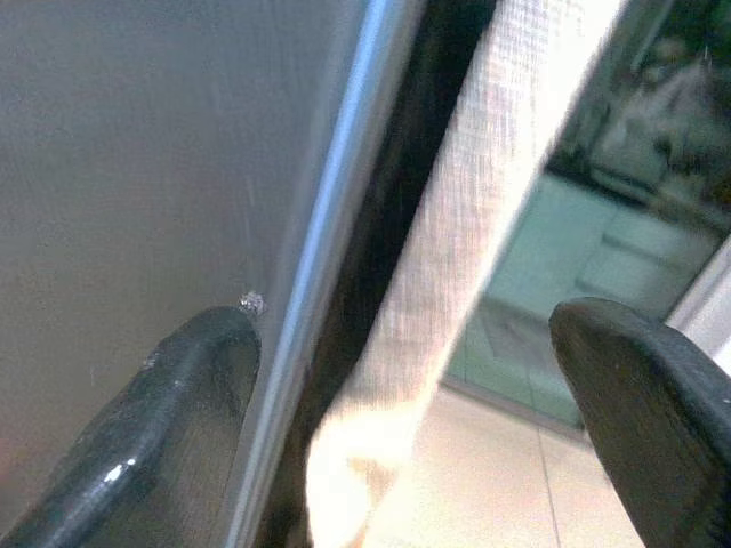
(1) How far back from the lens is the spot at pixel (167, 449), in cm? Leave out the unit.
Solution: 6.1
(2) What's the depth of the spot at pixel (637, 397) in this frame, in cm? Leave out the unit.
Solution: 7.0
(3) Which is farther from the spot the photo was taken from, the spot at pixel (266, 325) or the spot at pixel (683, 520)?
Solution: spot at pixel (266, 325)
(4) Depth to the spot at pixel (669, 427), please. Answer in cm. Leave out the unit.
Solution: 6.4
(5) Can you tell how far the spot at pixel (597, 399) is from the camera, in cm? Leave out the unit.
Solution: 8.4
(6) Tell me the distance from the viewpoint to the spot at pixel (549, 79). Answer in cm. Leave out the unit.
Solution: 8.2
